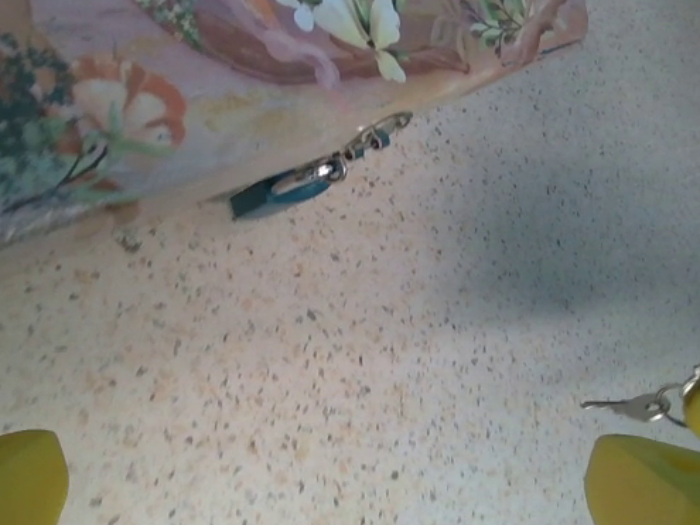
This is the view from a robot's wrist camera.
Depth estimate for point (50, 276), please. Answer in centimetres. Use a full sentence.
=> Point (50, 276) appears at a camera distance of 15.1 centimetres.
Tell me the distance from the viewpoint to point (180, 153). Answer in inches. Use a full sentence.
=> The range from the camera to point (180, 153) is 3.6 inches.
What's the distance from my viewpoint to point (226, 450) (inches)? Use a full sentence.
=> In camera coordinates, point (226, 450) has a depth of 7.0 inches.
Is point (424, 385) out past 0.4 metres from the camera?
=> Nope.
